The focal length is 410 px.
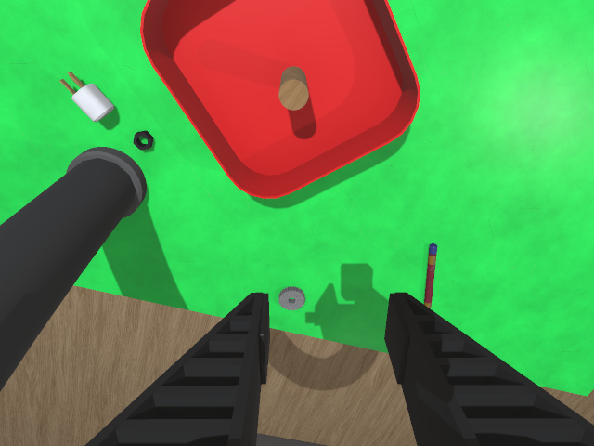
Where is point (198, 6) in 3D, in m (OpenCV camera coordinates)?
(-0.100, -0.219, 0.411)

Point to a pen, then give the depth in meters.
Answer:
[430, 274], 0.567 meters

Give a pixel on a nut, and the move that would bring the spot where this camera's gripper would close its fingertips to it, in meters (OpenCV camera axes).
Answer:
(140, 143), offset (-0.194, -0.122, 0.356)

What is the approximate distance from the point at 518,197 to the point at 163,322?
1388 millimetres

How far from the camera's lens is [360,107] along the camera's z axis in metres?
0.46

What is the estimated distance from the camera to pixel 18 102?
0.46 metres

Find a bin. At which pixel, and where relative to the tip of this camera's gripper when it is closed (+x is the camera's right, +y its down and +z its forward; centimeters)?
[248,65], offset (-6.2, -19.8, 31.6)

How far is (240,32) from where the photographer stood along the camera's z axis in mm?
423

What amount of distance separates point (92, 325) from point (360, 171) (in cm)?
146.2

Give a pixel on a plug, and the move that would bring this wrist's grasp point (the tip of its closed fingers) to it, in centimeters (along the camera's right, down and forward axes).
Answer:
(89, 98), offset (-22.8, -15.9, 30.7)

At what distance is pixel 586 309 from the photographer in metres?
0.61

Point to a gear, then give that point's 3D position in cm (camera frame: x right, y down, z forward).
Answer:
(294,295), at (-0.3, 10.3, 58.3)

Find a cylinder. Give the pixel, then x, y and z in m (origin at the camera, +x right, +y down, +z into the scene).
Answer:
[293,88], at (-0.003, -0.123, 0.372)

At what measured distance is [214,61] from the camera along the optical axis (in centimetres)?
43.7

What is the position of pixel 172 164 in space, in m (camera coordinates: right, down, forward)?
(-0.152, -0.071, 0.496)

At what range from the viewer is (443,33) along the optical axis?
42.8cm

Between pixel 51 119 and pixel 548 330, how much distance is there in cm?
75.2

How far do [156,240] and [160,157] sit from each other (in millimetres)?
119

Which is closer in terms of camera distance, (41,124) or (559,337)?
(41,124)

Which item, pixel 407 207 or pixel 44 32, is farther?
pixel 407 207

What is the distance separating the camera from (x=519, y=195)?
52.0 cm

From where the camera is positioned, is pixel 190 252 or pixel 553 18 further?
pixel 190 252

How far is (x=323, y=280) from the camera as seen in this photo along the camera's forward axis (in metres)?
0.58
